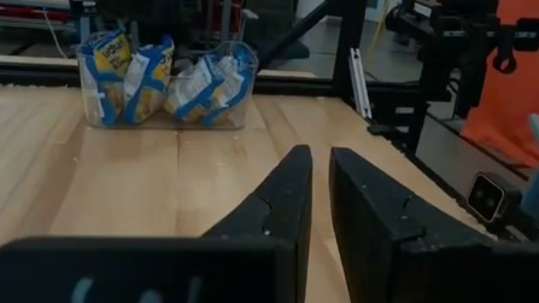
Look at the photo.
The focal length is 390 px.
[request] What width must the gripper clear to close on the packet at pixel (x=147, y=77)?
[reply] about 58 millimeters
